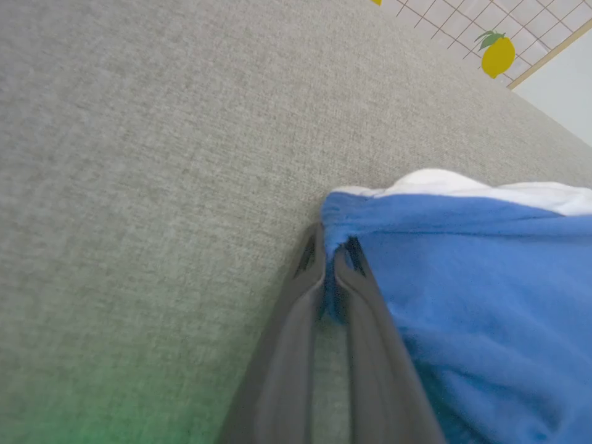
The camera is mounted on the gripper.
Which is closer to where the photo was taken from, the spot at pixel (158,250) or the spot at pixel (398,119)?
The spot at pixel (158,250), I think.
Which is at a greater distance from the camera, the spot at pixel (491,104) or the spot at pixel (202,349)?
The spot at pixel (491,104) is more distant.
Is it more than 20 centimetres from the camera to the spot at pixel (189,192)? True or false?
False
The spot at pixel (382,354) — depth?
Around 6.1 centimetres.
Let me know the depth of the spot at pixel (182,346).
The depth is 7.9 centimetres.
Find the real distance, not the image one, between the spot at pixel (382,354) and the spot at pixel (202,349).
Somewhere around 4.7 centimetres.
